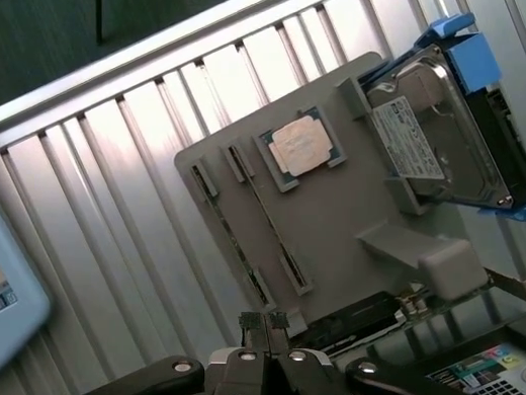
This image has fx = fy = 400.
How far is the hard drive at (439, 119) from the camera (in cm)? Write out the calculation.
Physical span ≈ 10.0 cm
Edges: (411, 57), (481, 207)
Span in the image = √((481 - 411)² + (207 - 57)²) = 166 px
Depth = focal length × physical span / span in the image = 400 × 10.0 / 166 = 24.1 cm
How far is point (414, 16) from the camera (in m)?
0.358
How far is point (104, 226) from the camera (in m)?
0.370
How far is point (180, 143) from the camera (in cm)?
36.5
